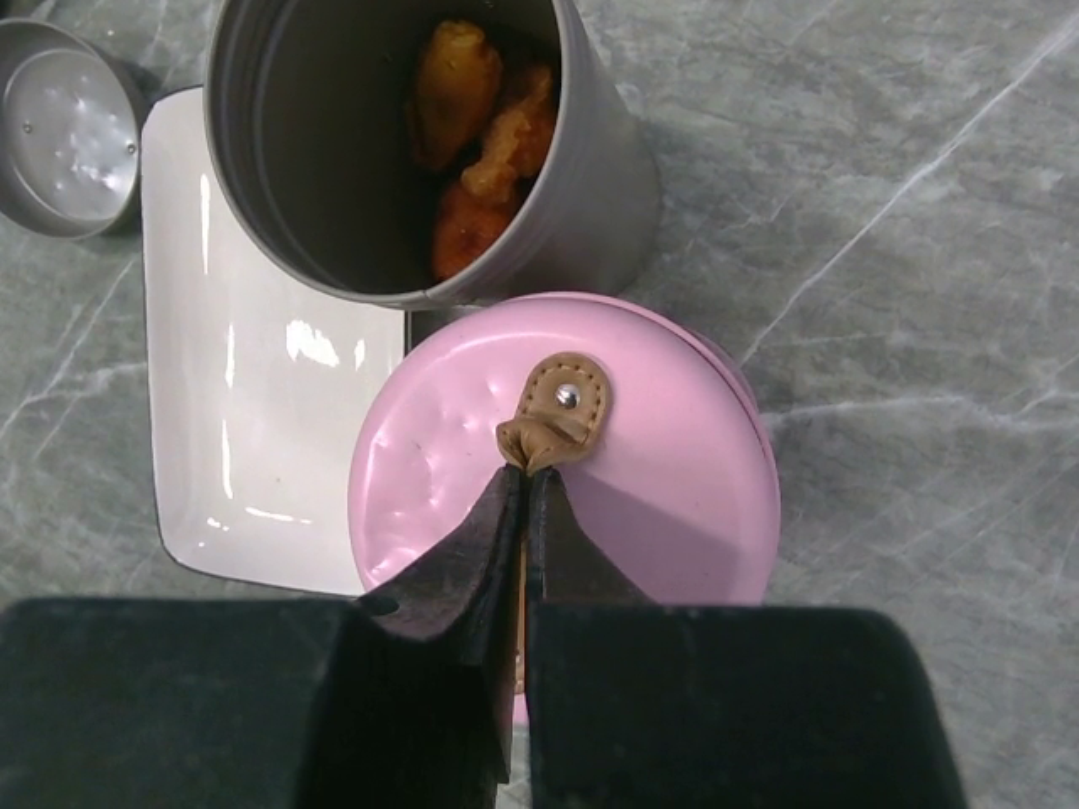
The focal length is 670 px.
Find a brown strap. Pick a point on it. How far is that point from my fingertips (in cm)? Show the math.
Where the fingertips would meet: at (528, 483), depth ≈ 14.9 cm
Brown strap: at (563, 405), depth ≈ 14.6 cm
Forward = object depth - fingertip depth = 14.6 - 14.9 = -0.3 cm
Right of the fingertips ≈ 0.8 cm
Down from the fingertips ≈ -1.8 cm
Straight-line distance = √(forward² + right² + down²) = √((-0.3)² + 0.8² + (-1.8)²) = 2.0 cm
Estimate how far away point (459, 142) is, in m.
0.261
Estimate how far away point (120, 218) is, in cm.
36.4
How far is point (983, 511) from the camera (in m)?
0.273
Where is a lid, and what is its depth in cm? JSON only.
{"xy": [676, 492], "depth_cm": 14.7}
